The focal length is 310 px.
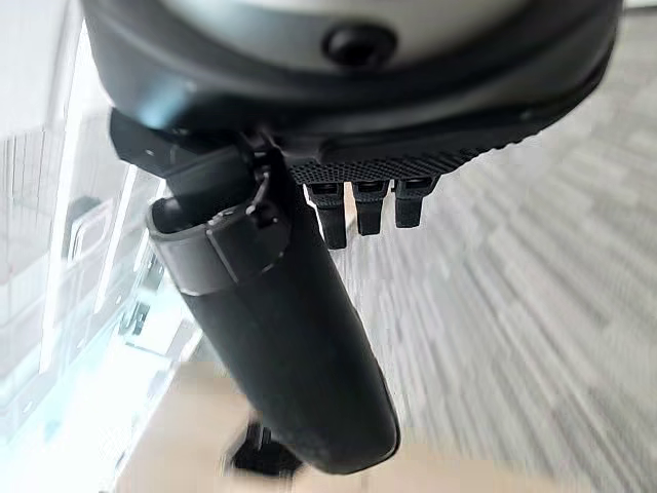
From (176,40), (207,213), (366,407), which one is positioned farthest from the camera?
(366,407)

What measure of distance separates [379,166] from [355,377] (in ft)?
0.176

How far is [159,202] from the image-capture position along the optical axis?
6.6 centimetres

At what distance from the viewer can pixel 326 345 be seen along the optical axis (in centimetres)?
7.5

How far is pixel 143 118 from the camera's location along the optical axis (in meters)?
0.055

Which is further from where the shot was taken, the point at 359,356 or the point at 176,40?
the point at 359,356

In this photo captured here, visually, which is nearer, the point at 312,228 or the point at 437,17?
the point at 437,17

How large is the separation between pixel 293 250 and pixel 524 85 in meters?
0.050

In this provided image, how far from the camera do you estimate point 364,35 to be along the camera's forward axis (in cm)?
4.5

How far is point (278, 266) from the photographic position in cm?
6.5

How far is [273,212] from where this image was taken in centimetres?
6.1

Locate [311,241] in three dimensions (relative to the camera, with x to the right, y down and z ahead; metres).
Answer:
(-0.004, -0.003, 0.070)

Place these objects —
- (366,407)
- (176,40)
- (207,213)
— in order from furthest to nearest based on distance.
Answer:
(366,407) > (207,213) > (176,40)

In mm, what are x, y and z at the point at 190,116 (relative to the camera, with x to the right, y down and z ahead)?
(-23, -23, 52)

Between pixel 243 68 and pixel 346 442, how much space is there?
0.293 ft

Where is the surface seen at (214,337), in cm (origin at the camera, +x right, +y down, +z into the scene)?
(-2.5, 1.8, 7.0)

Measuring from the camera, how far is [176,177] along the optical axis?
0.060m

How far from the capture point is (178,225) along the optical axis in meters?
0.066

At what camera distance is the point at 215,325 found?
0.223 ft

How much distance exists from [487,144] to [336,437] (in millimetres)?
79

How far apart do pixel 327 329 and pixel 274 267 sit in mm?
21

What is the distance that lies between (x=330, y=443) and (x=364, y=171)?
0.072m

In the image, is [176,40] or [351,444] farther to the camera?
[351,444]
